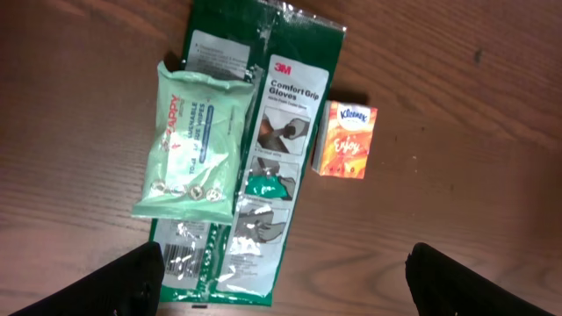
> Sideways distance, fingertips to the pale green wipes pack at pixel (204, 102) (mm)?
left by 63
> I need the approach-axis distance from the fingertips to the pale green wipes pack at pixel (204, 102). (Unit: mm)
152
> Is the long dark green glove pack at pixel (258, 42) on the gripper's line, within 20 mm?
no
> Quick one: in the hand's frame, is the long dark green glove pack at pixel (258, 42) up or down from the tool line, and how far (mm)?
up by 54
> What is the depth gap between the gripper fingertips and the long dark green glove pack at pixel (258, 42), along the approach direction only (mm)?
198
